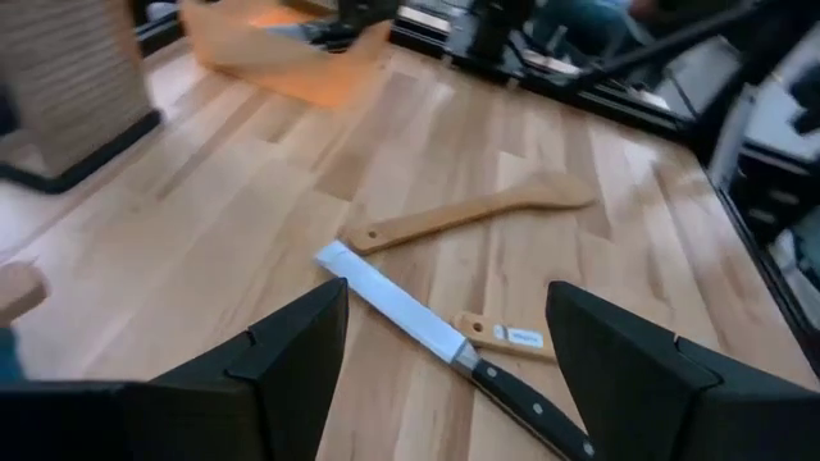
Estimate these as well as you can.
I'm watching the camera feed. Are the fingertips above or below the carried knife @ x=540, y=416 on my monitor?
above

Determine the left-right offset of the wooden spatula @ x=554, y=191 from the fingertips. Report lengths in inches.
6 inches to the right

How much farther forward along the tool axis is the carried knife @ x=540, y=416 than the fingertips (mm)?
roughly 112 millimeters

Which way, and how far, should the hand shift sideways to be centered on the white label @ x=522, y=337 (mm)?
72 millimeters to the right

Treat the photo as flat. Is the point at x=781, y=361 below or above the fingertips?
below

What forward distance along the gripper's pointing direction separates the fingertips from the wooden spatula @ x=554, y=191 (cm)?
roughly 36 centimeters

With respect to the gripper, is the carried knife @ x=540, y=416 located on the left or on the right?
right

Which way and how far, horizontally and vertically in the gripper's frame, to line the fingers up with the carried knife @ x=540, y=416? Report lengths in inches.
3 inches to the right and 6 inches down

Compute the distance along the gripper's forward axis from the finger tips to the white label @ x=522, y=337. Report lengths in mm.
roughly 171 millimeters

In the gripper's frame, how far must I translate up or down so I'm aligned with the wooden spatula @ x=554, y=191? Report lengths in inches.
2 inches down

